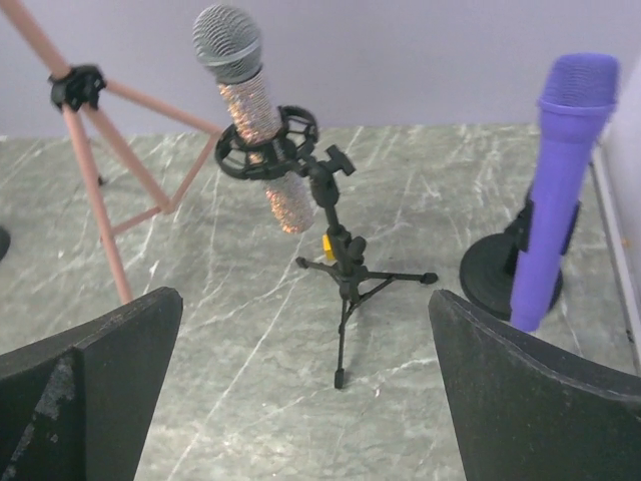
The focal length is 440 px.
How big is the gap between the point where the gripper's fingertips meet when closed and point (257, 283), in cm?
44.9

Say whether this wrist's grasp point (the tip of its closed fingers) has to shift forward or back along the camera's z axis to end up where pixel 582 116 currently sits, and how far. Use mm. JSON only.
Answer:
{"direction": "forward", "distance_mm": 140}

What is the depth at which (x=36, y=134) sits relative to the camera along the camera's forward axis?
88.4cm

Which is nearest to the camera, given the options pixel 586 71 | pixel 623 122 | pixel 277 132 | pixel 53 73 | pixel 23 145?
pixel 586 71

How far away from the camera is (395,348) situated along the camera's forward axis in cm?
50.5

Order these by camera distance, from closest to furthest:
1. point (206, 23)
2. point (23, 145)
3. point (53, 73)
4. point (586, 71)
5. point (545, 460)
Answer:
point (545, 460) < point (586, 71) < point (206, 23) < point (53, 73) < point (23, 145)

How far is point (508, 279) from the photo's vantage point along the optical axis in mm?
509

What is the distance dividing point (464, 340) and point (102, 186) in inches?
30.69

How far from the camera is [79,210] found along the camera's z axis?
73.4 centimetres

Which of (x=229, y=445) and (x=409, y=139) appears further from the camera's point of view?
(x=409, y=139)

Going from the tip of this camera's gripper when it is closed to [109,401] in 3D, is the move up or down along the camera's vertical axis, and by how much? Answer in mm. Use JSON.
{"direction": "down", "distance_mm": 19}

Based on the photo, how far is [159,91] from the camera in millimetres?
743

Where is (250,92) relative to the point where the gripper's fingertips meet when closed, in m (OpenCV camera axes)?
(-0.049, -0.135, 0.193)

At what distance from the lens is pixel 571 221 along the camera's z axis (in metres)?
0.335

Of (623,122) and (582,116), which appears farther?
(623,122)

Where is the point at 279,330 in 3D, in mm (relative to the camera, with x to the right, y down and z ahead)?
(-51, 112, 545)

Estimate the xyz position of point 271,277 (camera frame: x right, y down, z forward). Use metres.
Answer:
(-0.066, 0.049, 0.591)

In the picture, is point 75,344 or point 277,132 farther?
point 277,132

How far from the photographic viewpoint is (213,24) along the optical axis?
0.309 metres

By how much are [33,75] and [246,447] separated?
2.381 feet

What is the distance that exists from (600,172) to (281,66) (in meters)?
0.479

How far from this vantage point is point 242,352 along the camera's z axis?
539 mm

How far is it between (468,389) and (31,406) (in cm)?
9.5

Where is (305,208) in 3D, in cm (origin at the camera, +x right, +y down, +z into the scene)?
(-1.5, -3.3, 45.3)

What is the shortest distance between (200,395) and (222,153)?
0.964 feet

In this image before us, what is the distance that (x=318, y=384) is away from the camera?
0.499 meters

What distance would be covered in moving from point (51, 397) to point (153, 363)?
0.155ft
